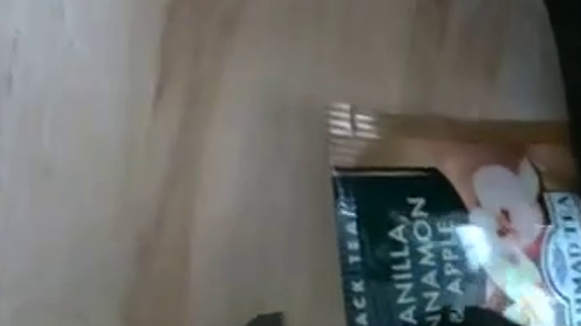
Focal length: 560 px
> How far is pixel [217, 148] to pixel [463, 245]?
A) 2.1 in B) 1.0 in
A
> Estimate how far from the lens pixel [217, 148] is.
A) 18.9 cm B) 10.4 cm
B
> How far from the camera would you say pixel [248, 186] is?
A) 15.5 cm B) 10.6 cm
B
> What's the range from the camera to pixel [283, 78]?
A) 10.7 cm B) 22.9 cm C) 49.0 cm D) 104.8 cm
A
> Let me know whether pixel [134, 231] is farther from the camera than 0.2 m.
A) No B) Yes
A
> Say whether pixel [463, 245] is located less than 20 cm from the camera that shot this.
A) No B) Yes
B
